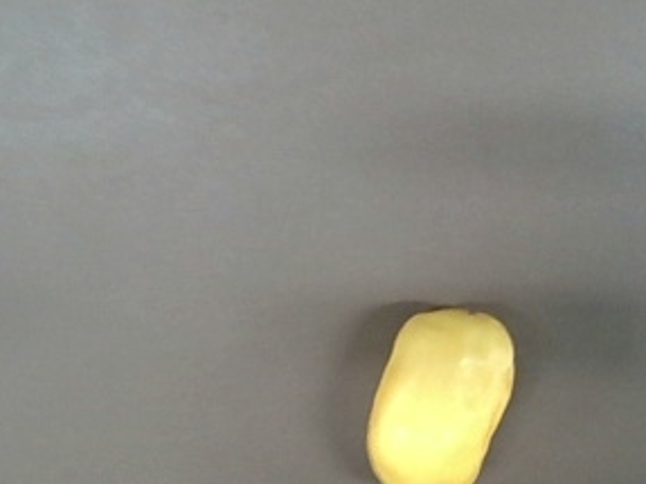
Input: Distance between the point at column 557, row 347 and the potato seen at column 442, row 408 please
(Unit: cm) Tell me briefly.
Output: 7.7cm or so.
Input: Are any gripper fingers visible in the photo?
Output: No, none are visible.
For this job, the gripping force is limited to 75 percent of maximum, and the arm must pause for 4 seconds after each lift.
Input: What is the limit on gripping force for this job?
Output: The gripping force is limited to 75 percent of maximum.
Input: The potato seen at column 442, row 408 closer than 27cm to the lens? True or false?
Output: False
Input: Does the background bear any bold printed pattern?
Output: No, the background appears plain, with only soft variations in shade.
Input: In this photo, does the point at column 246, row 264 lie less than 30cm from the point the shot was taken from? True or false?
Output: False
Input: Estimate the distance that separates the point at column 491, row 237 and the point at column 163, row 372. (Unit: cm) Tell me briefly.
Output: roughly 16.9cm
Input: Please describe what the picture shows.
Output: The picture shows a single rounded, elongated yellow object resting on a grey surface, partly cut off by the bottom edge of the frame.
